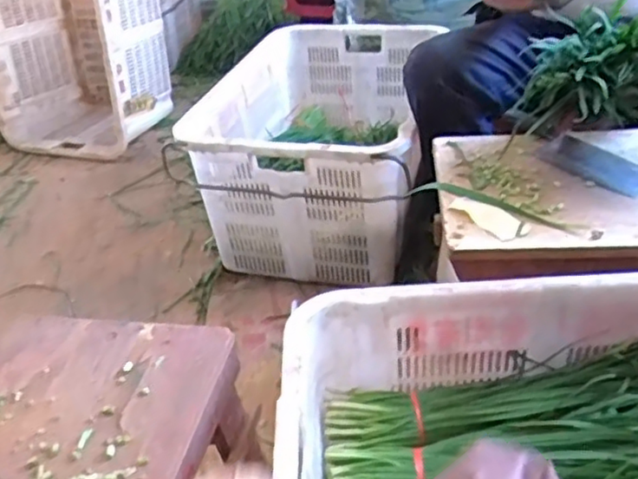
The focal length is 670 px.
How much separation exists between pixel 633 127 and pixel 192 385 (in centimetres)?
78.3

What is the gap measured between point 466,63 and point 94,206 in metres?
1.048

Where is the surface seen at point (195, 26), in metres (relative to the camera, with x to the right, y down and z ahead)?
(-0.472, -0.813, 2.548)

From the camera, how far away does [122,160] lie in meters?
1.967

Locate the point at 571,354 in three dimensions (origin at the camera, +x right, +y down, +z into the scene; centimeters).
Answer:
(33.7, 15.3, 89.1)

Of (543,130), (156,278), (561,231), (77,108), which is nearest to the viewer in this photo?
(561,231)

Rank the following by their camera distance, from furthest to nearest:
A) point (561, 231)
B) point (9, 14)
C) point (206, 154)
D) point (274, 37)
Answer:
point (9, 14)
point (274, 37)
point (206, 154)
point (561, 231)

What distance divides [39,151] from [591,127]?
160.8 cm

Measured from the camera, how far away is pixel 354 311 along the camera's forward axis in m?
0.844

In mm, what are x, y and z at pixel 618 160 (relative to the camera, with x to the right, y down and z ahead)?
(455, -121, 1015)

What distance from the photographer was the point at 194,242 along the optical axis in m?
1.600

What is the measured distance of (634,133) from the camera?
105.4 cm

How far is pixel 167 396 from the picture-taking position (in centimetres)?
74.4

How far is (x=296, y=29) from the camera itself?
66.89 inches

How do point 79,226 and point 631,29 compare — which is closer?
point 631,29

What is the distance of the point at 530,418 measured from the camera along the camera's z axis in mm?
860

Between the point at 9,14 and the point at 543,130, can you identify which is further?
the point at 9,14

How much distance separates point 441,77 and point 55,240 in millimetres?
1041

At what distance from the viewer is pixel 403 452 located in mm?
826

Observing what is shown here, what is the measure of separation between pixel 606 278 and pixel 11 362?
2.413 feet

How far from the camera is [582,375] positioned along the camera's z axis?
0.877 meters

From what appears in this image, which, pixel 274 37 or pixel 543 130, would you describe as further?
pixel 274 37
